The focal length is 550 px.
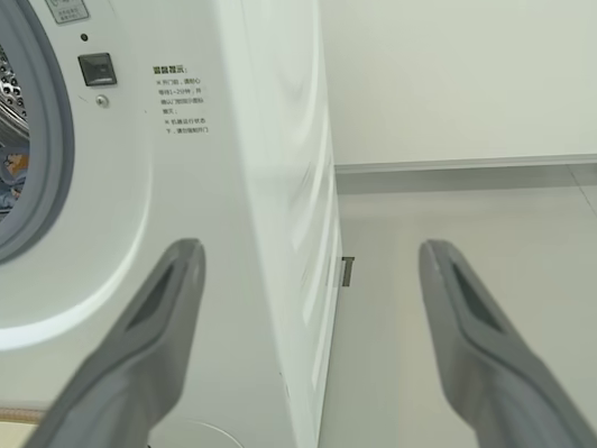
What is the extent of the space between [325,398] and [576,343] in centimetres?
32.7

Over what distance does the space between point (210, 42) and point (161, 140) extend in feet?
0.237

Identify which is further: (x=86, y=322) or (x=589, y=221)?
(x=589, y=221)

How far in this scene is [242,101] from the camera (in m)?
0.338

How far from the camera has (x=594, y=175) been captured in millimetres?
1071

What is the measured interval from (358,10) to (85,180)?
0.636m

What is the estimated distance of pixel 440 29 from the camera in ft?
2.925

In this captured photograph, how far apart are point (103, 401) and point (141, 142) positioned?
0.317 meters

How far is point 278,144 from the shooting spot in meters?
0.419

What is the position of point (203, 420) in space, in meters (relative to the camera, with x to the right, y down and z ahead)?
(-0.085, 0.174, 0.499)

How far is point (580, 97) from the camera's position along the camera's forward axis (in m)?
0.934

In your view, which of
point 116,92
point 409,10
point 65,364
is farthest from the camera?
point 409,10

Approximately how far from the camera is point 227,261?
1.292 feet

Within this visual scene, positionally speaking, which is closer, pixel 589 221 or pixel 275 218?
pixel 275 218

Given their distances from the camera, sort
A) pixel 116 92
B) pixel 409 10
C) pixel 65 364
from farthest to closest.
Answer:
1. pixel 409 10
2. pixel 65 364
3. pixel 116 92

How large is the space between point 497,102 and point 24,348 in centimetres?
81.4

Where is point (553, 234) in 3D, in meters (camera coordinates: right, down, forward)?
(0.419, 0.016, 0.922)

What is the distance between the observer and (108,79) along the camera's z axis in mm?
345

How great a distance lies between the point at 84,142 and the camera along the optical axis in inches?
14.76

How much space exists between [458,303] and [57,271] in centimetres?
42.1

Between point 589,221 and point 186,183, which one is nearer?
point 186,183

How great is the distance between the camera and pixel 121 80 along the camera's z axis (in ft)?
1.133

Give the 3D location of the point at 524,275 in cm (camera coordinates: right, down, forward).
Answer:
(33.7, 7.7, 84.1)
